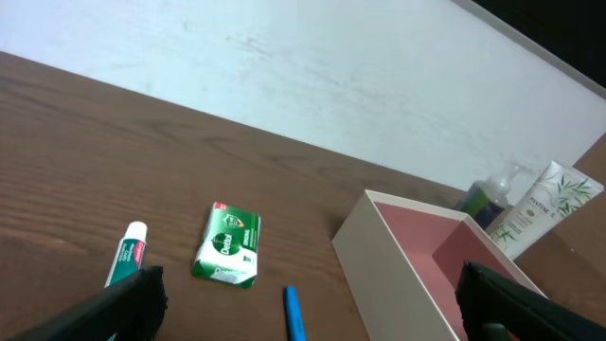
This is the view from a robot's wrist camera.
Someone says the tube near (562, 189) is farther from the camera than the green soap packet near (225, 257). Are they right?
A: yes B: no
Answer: A
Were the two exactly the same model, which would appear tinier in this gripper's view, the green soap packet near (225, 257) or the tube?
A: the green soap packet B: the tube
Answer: B
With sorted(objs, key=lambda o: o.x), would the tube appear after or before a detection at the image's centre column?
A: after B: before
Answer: A
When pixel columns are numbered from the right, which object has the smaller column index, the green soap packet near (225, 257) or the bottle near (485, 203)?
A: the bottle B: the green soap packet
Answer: A
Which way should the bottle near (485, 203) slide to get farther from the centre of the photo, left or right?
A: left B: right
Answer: B
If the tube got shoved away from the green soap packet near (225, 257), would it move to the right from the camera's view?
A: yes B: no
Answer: A
